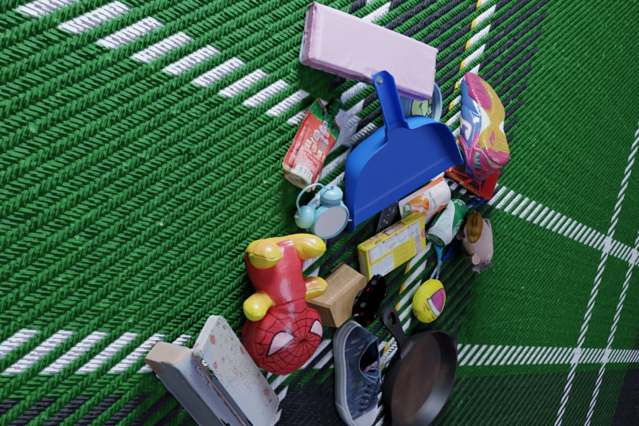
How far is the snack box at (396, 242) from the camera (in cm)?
114.2
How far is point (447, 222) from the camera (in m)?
1.234
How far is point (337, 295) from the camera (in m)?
1.018
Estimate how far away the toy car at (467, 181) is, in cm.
129.1
